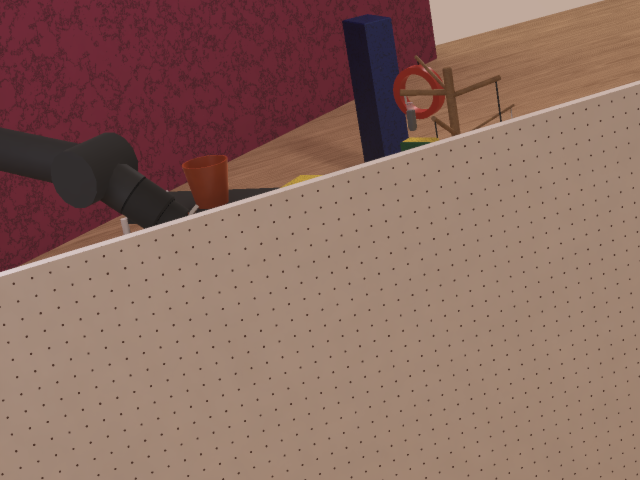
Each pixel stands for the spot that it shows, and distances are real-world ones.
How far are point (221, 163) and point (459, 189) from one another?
56.1cm

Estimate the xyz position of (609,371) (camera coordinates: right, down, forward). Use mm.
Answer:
(492, 223, 2407)

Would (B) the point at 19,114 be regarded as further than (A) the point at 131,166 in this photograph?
Yes

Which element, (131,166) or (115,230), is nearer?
(131,166)

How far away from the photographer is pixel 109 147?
6.989ft

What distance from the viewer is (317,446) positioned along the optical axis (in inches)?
85.39

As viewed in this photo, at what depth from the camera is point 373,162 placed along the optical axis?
211.9 centimetres

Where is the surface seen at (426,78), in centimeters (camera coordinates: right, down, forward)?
(20.4, -30.9, 270.6)

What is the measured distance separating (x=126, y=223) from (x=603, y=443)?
0.950 meters

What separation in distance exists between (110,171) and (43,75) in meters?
3.357

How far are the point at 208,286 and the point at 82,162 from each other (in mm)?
270

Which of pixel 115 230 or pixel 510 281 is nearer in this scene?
pixel 510 281

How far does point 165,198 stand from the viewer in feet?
6.968

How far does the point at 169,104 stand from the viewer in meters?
5.927

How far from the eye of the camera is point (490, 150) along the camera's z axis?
2.200 metres

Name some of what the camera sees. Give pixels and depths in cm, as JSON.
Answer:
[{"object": "cup", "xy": [208, 180], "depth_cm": 258.1}]

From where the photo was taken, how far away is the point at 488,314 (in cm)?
226.5

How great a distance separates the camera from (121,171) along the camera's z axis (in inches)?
83.55
